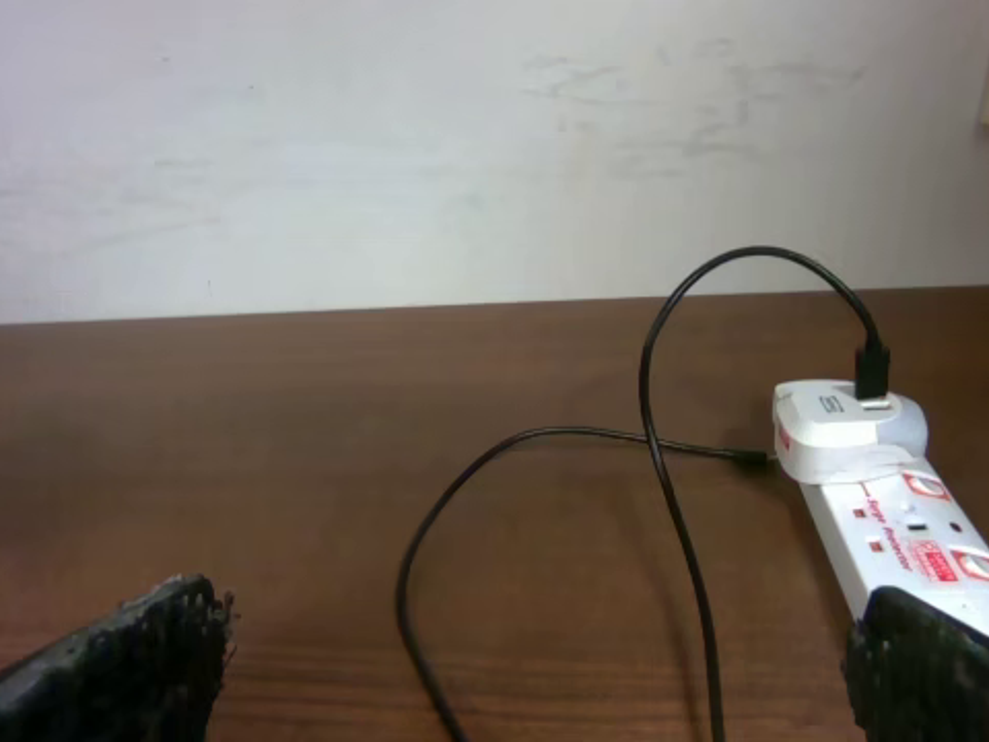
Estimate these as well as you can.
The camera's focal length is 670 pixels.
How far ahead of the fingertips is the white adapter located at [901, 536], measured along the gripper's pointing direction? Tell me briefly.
Still 17.2cm.
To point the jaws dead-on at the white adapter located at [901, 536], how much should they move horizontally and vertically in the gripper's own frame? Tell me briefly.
You'd move 16.1cm to the right and 12.3cm down.
